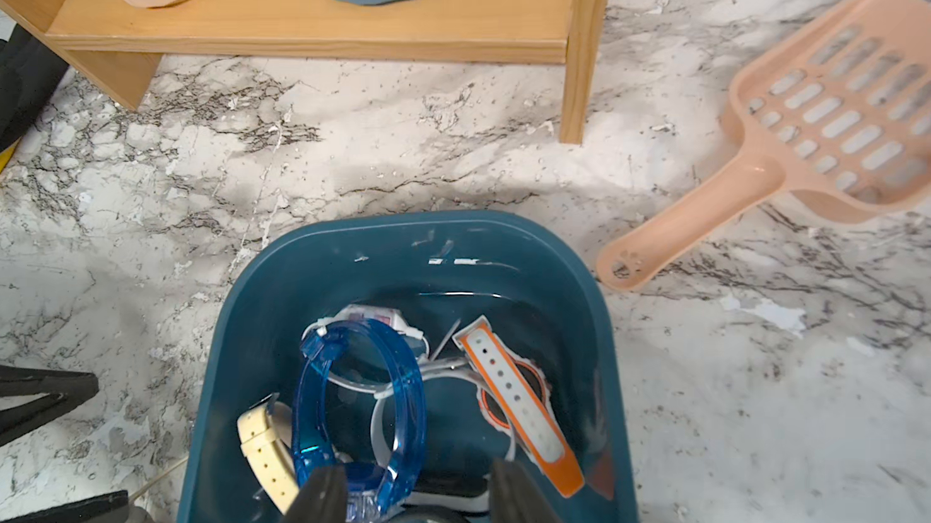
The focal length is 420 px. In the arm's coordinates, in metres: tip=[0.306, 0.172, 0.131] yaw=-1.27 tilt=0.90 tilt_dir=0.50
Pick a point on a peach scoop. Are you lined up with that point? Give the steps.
Peach scoop: at (856, 131)
Spot straight below the gripper: (465, 469)
Offset right in the image ≈ 0.200 m
Offset up in the image ≈ 0.145 m
Image right, in the arm's axes = (cos(yaw), sin(yaw)) = (cos(-1.27), sin(-1.27)) = (0.296, -0.955)
Image up, in the arm's axes = (-sin(yaw), cos(yaw)) = (0.955, 0.296)
Move = offset right × image right + offset up × image up = 0.200 × (0.296, -0.955) + 0.145 × (0.955, 0.296) = (0.198, -0.148) m
Target = tip + move = (0.306, 0.172) + (0.198, -0.148) = (0.504, 0.024) m
Distance to move = √(0.198² + (-0.148)²) = 0.247 m
Lined up (within 0.02 m)? 0.247 ≥ 0.02, so no
